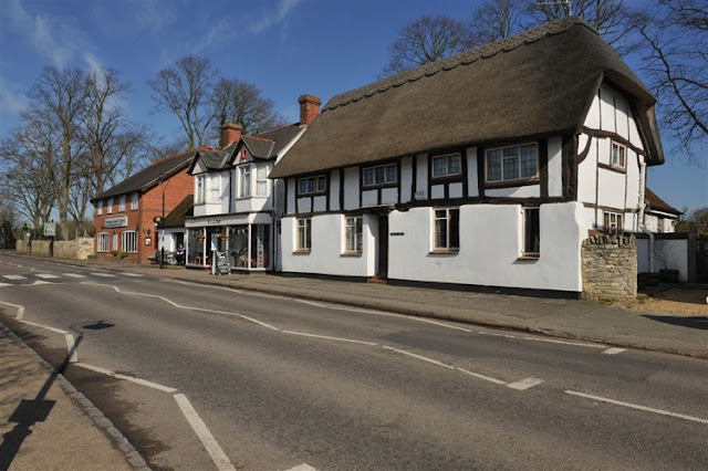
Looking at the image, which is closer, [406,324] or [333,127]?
[406,324]

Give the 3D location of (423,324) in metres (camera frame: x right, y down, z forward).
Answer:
(1.71, 2.21, 11.49)

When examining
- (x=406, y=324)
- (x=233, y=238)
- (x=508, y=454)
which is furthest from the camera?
(x=233, y=238)

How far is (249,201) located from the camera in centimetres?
2705

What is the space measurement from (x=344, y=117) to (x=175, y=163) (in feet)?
80.1

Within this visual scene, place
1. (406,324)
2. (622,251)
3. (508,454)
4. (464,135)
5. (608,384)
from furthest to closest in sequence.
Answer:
(464,135)
(622,251)
(406,324)
(608,384)
(508,454)

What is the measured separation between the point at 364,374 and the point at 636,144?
18376mm

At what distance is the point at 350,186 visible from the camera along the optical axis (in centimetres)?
2186

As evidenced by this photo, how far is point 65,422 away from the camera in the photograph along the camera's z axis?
16.3ft

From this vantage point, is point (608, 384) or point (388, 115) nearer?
point (608, 384)

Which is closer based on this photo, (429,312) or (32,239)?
(429,312)

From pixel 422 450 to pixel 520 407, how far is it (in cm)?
180

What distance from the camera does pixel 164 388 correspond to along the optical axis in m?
6.35

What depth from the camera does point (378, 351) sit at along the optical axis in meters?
8.45

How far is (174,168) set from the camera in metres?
39.0

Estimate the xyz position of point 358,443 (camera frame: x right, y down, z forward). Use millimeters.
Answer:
(49, 2067, 4598)

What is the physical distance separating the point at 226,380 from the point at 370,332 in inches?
165

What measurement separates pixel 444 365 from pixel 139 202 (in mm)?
37454

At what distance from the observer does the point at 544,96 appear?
51.4 ft

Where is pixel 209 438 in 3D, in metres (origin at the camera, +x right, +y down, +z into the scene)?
(-1.48, 2.08, 4.76)

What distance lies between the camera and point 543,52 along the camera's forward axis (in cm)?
1772

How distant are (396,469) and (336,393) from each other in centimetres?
212

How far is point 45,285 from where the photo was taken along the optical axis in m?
19.7
